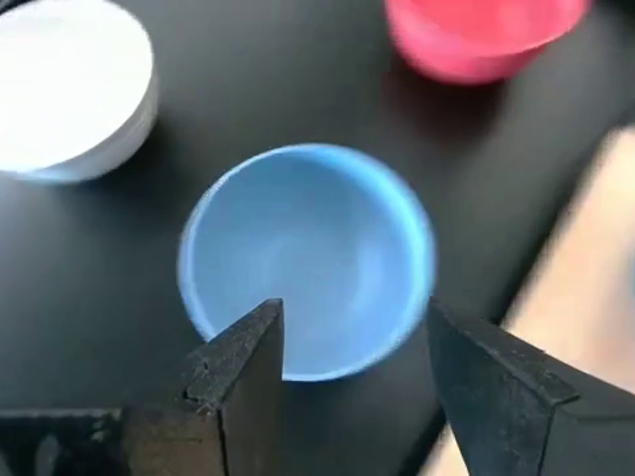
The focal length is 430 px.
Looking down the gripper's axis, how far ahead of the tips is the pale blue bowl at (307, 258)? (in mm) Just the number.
202

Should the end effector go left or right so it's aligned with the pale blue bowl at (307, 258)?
left

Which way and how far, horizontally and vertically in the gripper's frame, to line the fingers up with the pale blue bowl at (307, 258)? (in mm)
left 18 and down 66

